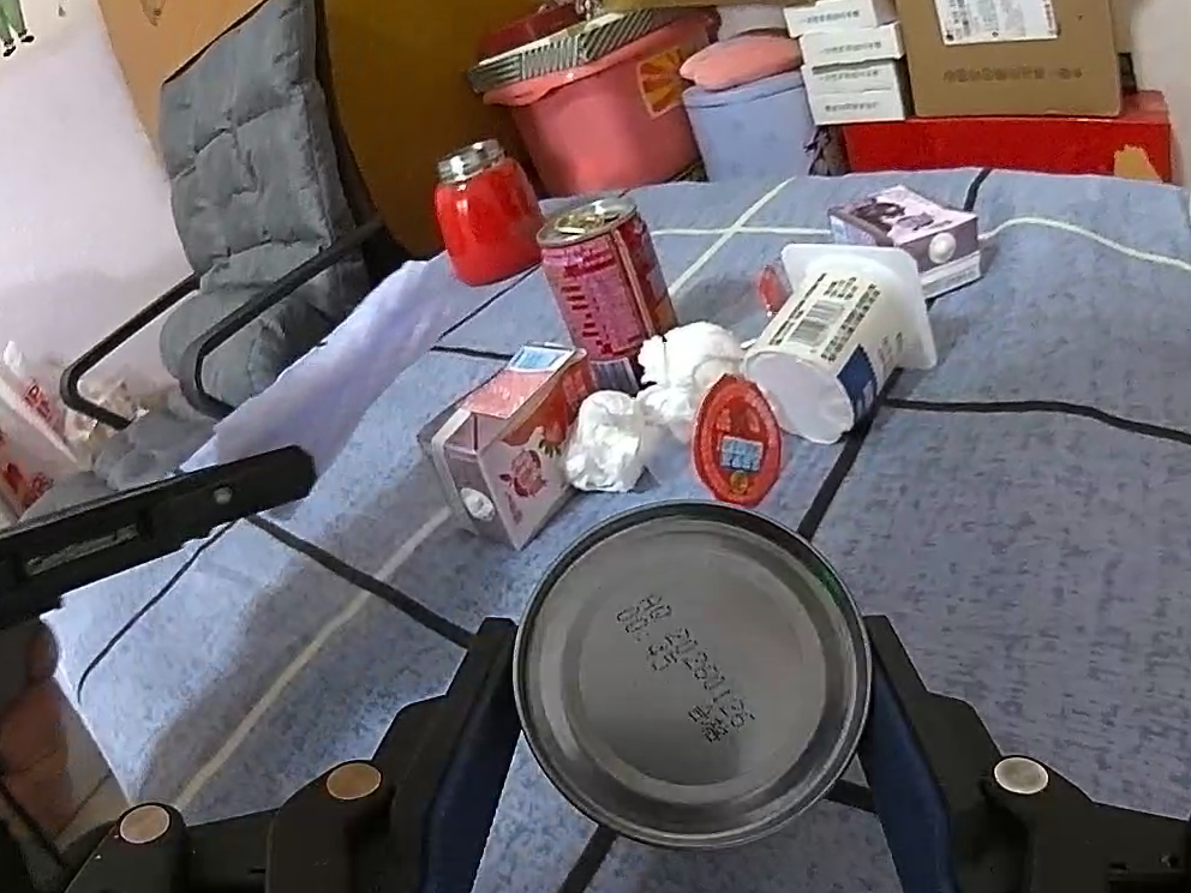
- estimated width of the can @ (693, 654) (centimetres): 5.2
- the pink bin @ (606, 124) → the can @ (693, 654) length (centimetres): 89.9
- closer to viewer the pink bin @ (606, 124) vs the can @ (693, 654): can
